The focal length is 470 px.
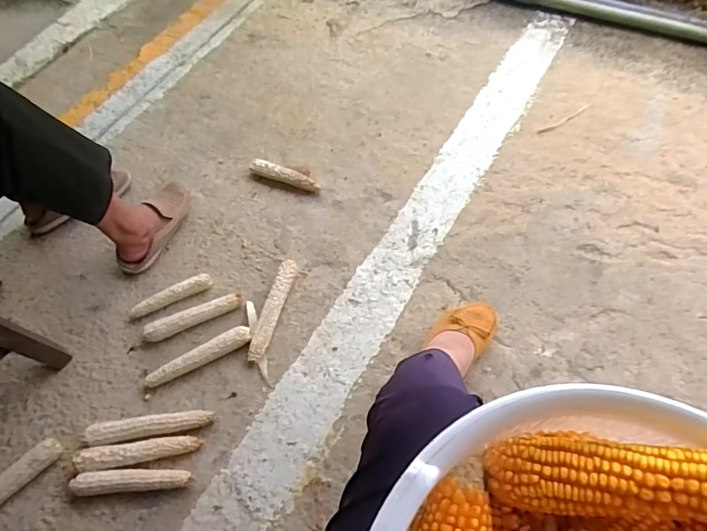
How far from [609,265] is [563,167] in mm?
252

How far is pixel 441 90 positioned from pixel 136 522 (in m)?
1.08

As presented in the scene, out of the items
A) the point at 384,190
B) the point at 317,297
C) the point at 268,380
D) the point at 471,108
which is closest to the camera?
the point at 268,380

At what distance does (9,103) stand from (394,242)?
2.142 ft

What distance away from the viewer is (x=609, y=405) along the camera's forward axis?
10.84 inches

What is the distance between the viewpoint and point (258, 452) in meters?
0.75

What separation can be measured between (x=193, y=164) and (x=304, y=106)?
0.31 m

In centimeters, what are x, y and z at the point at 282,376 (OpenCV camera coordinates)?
(-12.4, 19.3, 81.9)

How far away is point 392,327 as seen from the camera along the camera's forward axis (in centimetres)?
86.0

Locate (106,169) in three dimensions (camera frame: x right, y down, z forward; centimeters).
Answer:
(-41.1, -15.9, 78.4)

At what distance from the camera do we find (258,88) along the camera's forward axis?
1.22m

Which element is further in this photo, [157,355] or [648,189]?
[648,189]

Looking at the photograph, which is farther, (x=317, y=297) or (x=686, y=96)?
(x=686, y=96)

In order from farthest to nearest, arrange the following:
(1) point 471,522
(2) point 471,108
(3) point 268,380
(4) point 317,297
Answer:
(2) point 471,108 → (4) point 317,297 → (3) point 268,380 → (1) point 471,522

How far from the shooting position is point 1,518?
2.355 feet

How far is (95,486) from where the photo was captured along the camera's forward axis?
0.71 m

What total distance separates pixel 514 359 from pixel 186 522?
586 millimetres

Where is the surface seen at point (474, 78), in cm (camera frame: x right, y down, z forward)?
(30.2, -47.0, 118.1)

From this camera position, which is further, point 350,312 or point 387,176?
point 387,176

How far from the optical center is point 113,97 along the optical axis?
4.001 feet

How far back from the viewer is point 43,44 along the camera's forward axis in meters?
1.33

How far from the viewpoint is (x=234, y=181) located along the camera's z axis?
1.05m

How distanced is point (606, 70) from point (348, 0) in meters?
0.74
